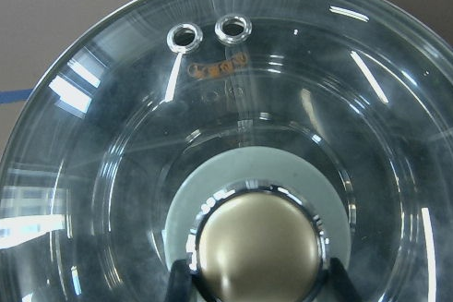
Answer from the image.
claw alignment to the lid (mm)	right: 37, then up: 63
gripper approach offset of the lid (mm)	52
